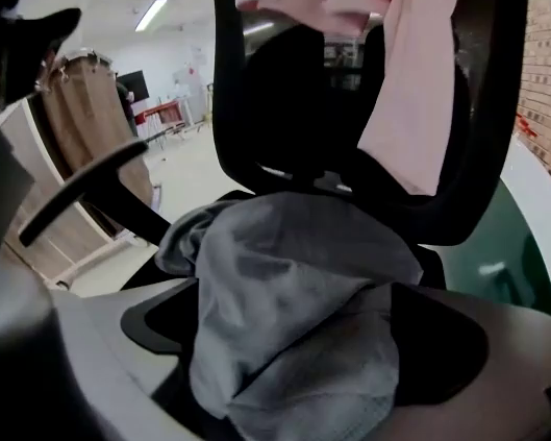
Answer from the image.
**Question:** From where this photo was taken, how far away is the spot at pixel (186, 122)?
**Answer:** 342.5 cm

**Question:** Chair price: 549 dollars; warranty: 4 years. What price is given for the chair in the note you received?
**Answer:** 549 dollars

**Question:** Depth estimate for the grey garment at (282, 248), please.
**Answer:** 15.0 cm

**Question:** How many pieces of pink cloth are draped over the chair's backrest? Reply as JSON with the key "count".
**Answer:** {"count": 1}

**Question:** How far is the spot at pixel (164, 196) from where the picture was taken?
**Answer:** 189.0 cm

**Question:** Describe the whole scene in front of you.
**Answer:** A black office chair stands in the middle of a bright room, with a crumpled grey cloth on its seat and a pink cloth hanging over its backrest. Behind it to the left are a brown cloth, a pale floor and some red items further back. A brick-patterned surface is visible at the upper right.

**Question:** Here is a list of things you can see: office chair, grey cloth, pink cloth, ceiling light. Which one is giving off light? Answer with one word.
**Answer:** Light

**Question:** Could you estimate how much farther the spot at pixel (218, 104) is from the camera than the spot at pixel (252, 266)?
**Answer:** 7.8 cm

